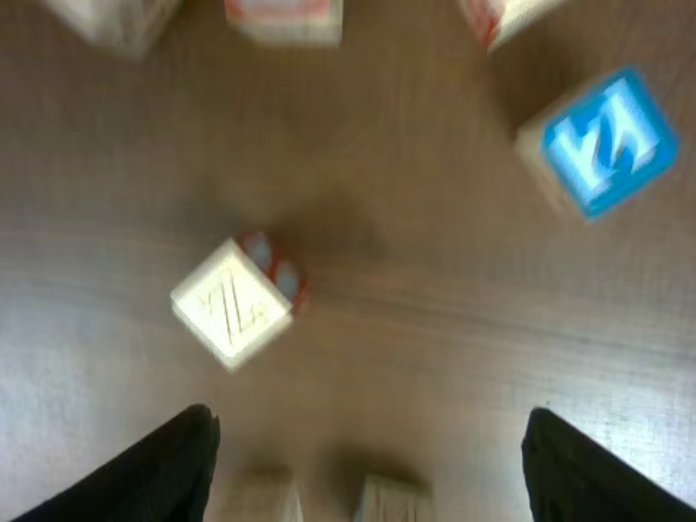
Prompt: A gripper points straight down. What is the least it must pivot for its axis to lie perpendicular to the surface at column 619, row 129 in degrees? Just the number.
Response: 1

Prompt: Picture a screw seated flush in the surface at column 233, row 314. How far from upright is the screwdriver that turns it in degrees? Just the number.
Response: 2

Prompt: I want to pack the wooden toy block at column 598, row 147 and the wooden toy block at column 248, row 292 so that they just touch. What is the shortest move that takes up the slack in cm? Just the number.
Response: 9

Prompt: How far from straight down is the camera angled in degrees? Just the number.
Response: 15

